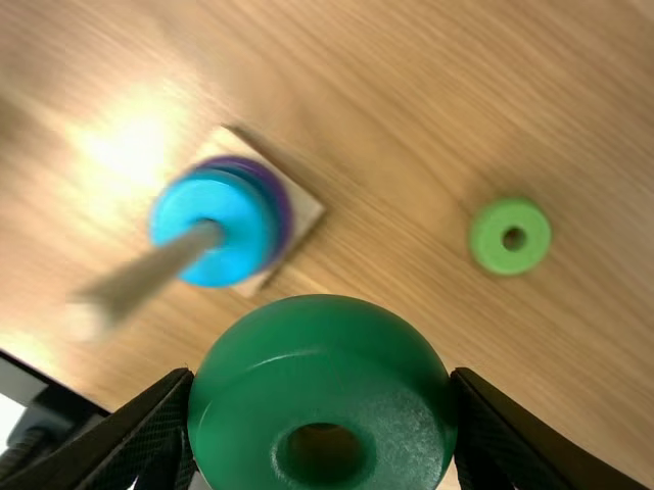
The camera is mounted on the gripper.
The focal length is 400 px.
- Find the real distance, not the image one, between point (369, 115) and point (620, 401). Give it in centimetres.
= 30.5
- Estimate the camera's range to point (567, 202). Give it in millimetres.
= 277
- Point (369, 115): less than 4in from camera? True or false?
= false
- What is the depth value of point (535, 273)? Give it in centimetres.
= 29.0
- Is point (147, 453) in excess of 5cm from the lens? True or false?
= true
